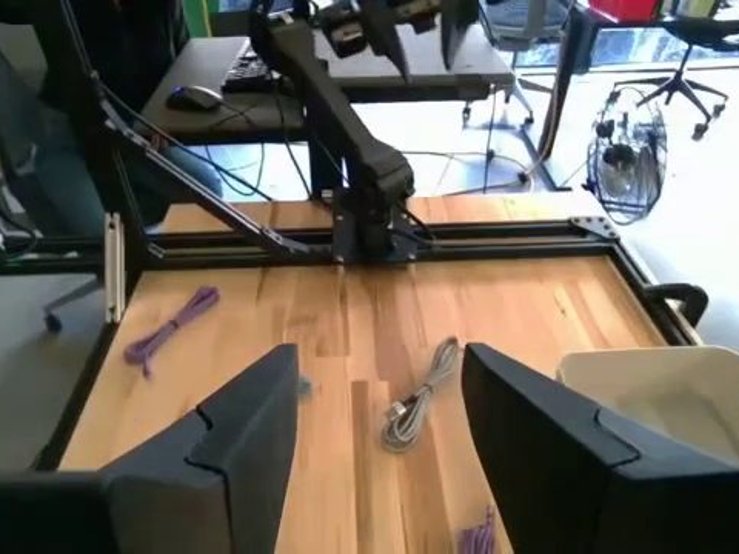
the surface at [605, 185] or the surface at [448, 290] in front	The surface at [448, 290]
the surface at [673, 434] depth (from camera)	55.0 cm
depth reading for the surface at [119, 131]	61.0 cm
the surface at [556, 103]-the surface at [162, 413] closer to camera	The surface at [162, 413]
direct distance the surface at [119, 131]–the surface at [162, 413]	35.4 cm
